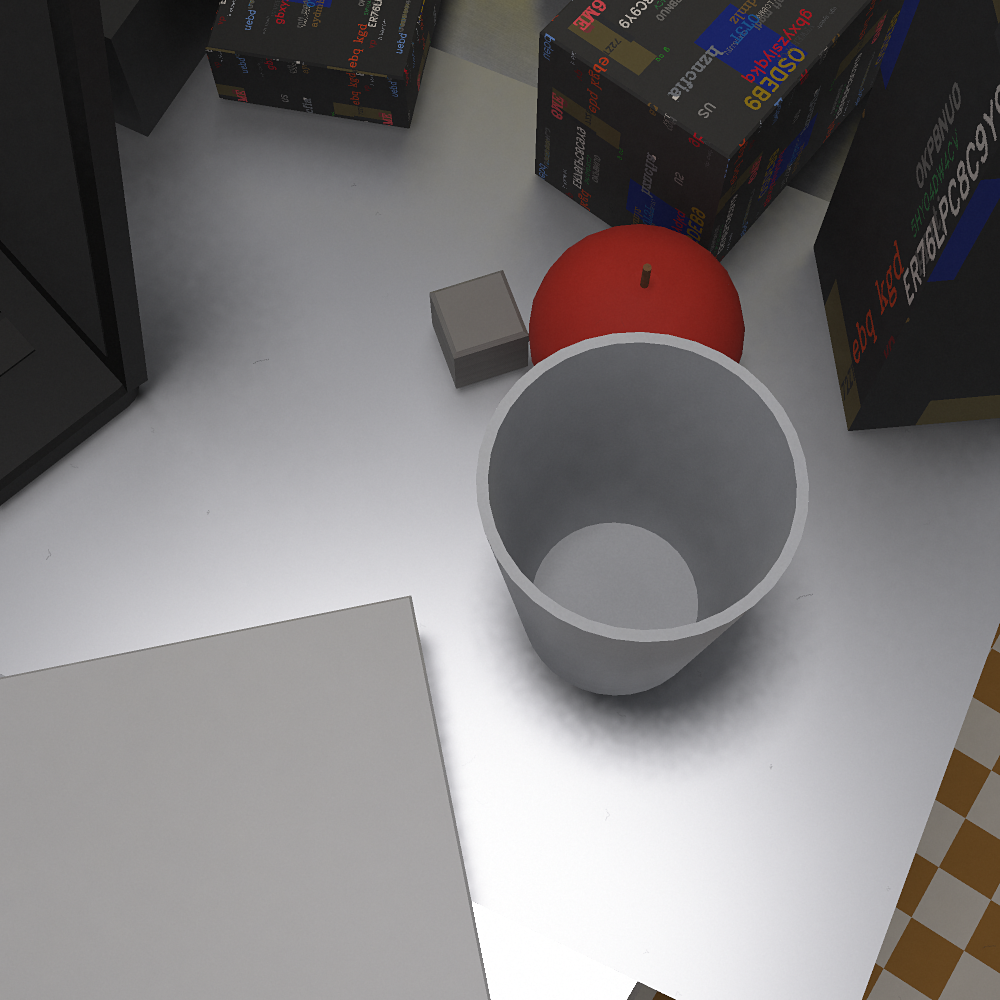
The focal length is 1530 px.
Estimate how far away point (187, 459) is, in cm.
49.8
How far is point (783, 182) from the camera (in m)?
0.53
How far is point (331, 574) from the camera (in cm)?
48.4
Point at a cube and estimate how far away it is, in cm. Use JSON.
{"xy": [479, 329], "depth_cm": 48.6}
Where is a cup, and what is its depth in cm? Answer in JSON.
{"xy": [638, 504], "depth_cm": 47.2}
